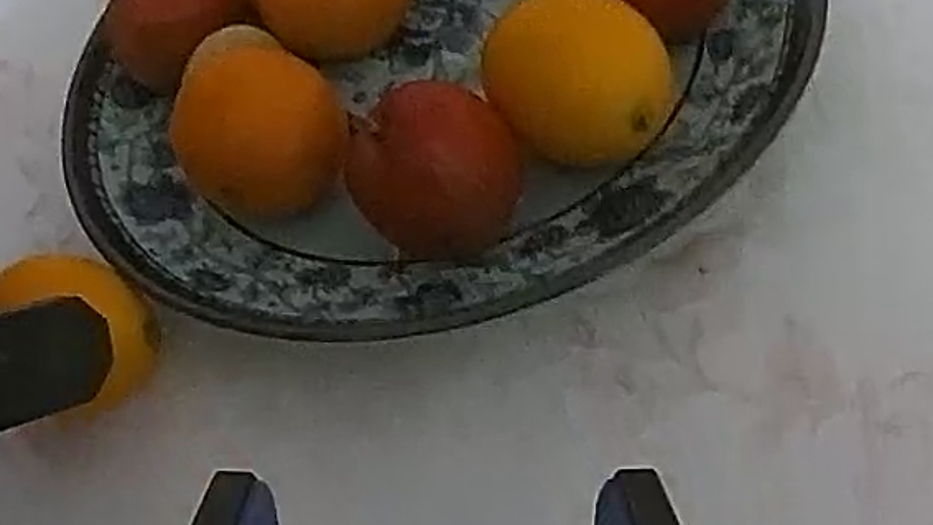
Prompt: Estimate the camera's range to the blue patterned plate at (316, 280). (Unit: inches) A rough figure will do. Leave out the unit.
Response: 8

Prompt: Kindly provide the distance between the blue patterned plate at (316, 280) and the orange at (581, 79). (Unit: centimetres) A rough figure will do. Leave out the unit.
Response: 6

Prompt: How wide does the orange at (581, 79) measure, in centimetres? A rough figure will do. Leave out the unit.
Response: 4

